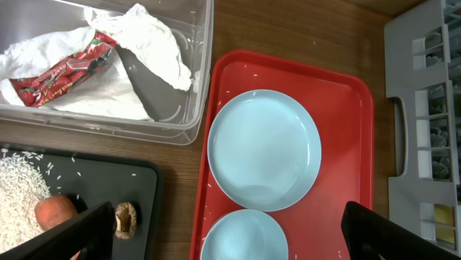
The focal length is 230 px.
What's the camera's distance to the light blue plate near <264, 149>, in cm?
37.3 cm.

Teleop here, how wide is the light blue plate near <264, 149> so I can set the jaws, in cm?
18.2 cm.

